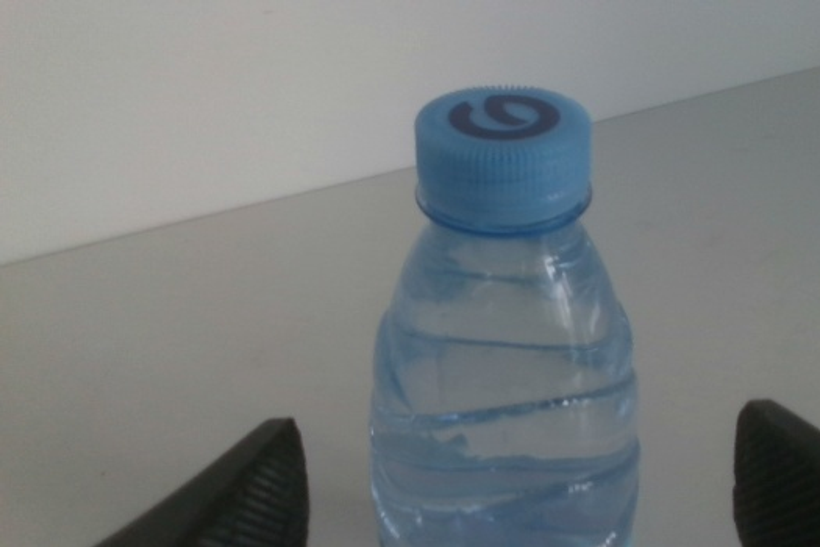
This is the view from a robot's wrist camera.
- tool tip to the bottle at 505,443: 17.2 cm
